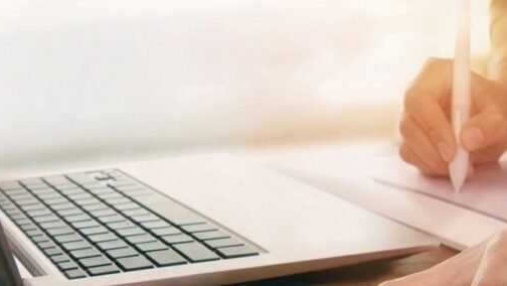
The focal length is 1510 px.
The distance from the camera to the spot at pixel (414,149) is 1143 mm.
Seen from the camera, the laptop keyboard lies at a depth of 979 mm.
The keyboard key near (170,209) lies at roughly 1029 mm from the camera.
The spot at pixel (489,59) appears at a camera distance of 1232 mm.
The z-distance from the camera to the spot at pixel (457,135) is 1097 mm.
